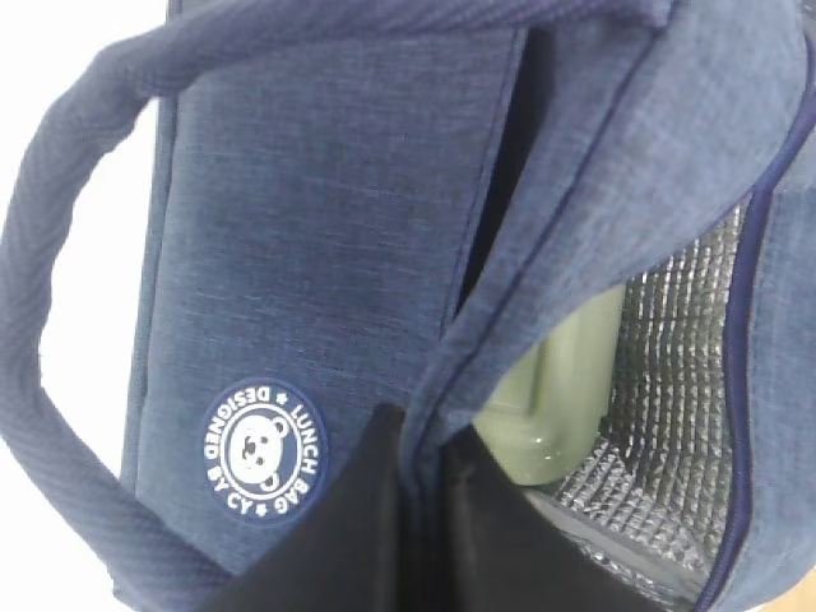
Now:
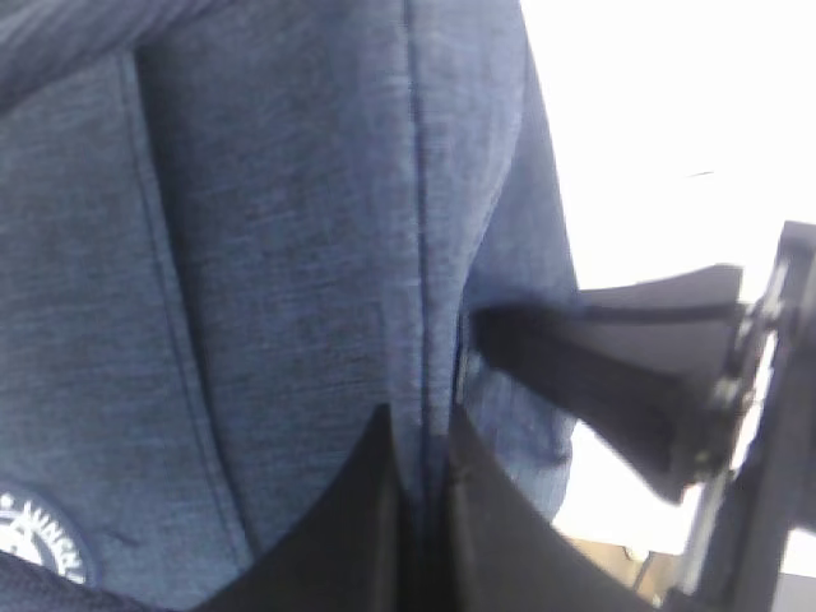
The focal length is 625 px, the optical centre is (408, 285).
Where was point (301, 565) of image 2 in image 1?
on the gripper
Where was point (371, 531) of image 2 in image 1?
on the gripper
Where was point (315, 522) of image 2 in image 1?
on the gripper
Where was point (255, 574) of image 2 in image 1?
on the gripper
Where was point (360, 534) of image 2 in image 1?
on the gripper
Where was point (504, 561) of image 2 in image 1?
on the gripper
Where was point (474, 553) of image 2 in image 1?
on the gripper
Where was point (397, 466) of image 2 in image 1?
on the gripper
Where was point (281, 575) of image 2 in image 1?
on the gripper
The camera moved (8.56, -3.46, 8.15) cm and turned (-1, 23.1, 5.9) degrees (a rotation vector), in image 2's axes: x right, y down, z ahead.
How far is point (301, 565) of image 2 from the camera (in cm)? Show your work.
In image 1: it moves with the camera, so can't triangulate
Depth ≈ 6.9 cm
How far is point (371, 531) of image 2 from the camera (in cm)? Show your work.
In image 1: it moves with the camera, so can't triangulate
Depth ≈ 7.6 cm
